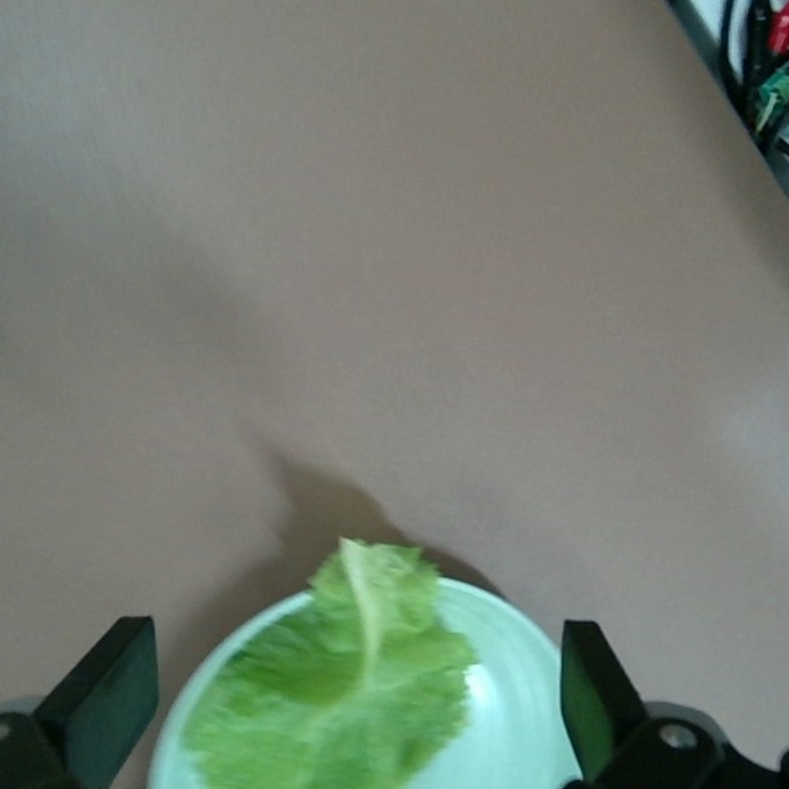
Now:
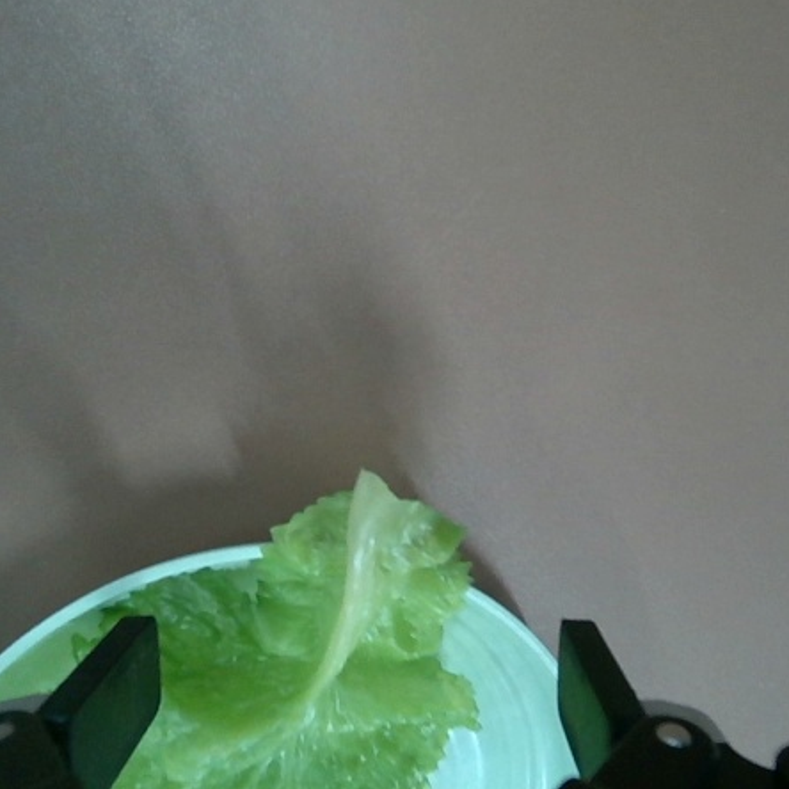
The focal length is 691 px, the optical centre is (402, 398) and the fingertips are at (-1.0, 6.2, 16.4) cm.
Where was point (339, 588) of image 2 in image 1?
[357, 602]
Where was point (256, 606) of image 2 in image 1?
[318, 628]
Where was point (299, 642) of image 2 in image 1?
[351, 641]
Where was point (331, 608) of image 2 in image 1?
[360, 615]
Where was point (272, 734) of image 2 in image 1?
[352, 700]
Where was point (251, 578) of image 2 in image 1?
[310, 612]
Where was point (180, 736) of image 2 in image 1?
[295, 715]
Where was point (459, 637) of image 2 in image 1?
[451, 608]
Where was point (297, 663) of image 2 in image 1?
[354, 654]
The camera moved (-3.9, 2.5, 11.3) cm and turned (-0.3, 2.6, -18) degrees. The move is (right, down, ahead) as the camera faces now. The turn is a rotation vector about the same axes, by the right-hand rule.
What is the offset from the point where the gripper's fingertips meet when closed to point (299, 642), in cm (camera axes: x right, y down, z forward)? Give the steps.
In image 1: (351, 641)
Lens distortion: small
Corrected for the turn = (351, 641) rotated by (0.3, -2.6, 18) degrees = (247, 606)
Parallax in x = 247 - 299 = -52 px
Pixels from centre = 247 - 402 = -155 px
Depth = (focal length × move right - pixels from centre × move ahead) / parallax = (691 × (-3.9) - (-155) × 11.3) / (-52) = (-2694.9 - (-1751.5)) / (-52) = -943.4 / (-52) = 18.1 cm
Right of the camera = (x - centre x) × depth / focal length = (299 - 402) × 18.1 / 691 = -2.7 cm
Down from the camera = (y - centre y) × depth / focal length = (642 - 398) × 18.1 / 691 = 6.4 cm
Offset = (right, down, depth) - fingertips = (-2.7, 6.4, 18.1) - (-1.0, 6.2, 16.4) = (-1.7, 0.2, 1.7) cm
Between the fingers? no
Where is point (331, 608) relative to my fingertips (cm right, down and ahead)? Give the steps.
In image 1: (360, 615)
Lens distortion: small
Corrected for the turn = (360, 615) rotated by (0.3, -2.6, 18) degrees = (264, 584)
Parallax in x = 264 - 331 = -67 px
Pixels from centre = 264 - 402 = -138 px
Depth = (focal length × move right - pixels from centre × move ahead) / parallax = (691 × (-3.9) - (-138) × 11.3) / (-67) = (-2694.9 - (-1559.4)) / (-67) = -1135.5 / (-67) = 16.9 cm
Right of the camera = (x - centre x) × depth / focal length = (331 - 402) × 16.9 / 691 = -1.7 cm
Down from the camera = (y - centre y) × depth / focal length = (608 - 398) × 16.9 / 691 = 5.1 cm
Offset = (right, down, depth) - fingertips = (-1.7, 5.1, 16.9) - (-1.0, 6.2, 16.4) = (-0.7, -1.1, 0.5) cm
Between the fingers? maybe
